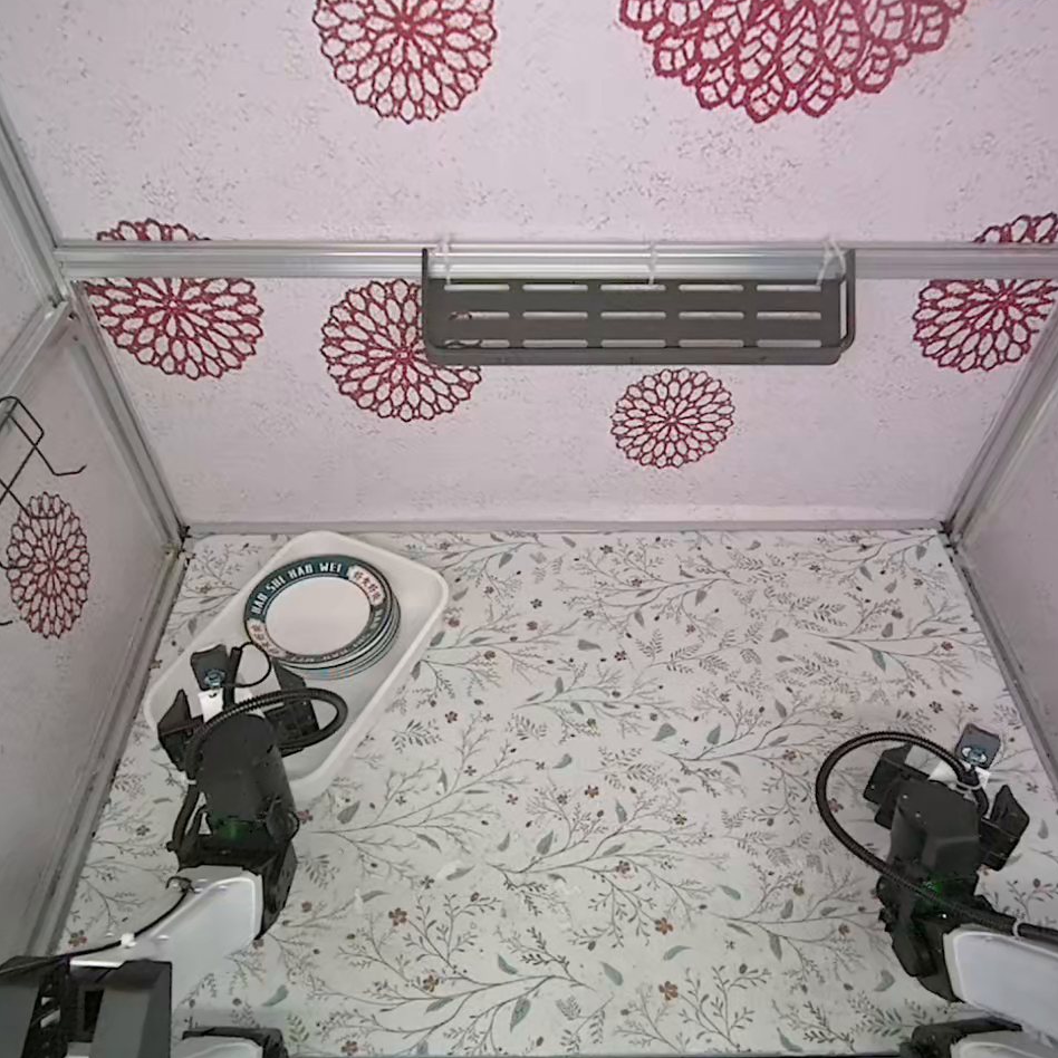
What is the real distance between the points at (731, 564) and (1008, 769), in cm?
43.6
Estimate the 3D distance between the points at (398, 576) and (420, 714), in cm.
19.8
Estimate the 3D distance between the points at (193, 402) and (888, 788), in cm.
97.5
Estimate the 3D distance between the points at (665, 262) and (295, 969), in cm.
86.4
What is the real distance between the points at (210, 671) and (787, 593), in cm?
79.0
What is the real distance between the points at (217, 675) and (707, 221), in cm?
71.9
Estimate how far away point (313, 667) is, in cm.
102.8
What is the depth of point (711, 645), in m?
1.12
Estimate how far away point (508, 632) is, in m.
1.12
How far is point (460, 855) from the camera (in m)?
0.92
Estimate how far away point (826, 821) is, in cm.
73.8
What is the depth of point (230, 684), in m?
0.72
